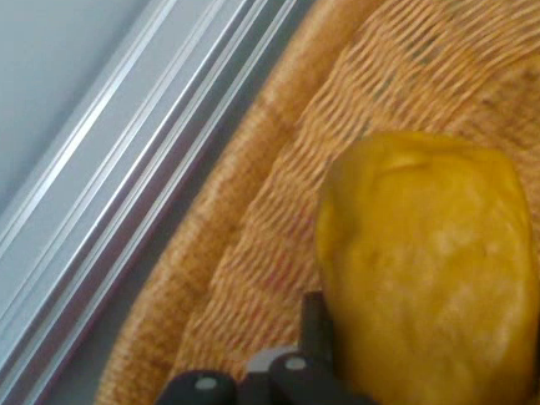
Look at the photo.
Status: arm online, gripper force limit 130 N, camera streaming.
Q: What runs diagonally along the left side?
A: A ridged silver metal rail
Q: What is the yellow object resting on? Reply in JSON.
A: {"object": "yellow object", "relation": "on", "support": "orange-brown woven surface"}
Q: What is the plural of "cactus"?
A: The plural of "cactus" is "cacti" or "cactuses".
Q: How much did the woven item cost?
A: I can't tell its price from the photo.
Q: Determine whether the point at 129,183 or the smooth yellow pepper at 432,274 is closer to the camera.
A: smooth yellow pepper at 432,274
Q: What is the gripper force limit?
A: The gripper force limit is 130 N.
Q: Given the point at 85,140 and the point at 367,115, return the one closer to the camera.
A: point at 367,115
